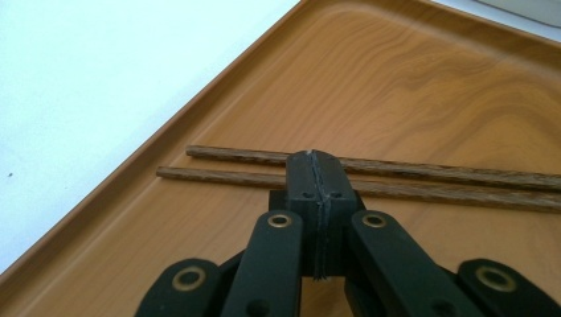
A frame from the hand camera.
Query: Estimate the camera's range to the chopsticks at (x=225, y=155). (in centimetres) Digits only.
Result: 12.9
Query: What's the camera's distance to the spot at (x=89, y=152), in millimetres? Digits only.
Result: 141
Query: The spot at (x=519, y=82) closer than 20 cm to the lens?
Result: yep
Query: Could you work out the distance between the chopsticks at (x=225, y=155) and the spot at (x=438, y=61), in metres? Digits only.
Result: 0.119
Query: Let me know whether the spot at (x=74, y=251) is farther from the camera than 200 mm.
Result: nope
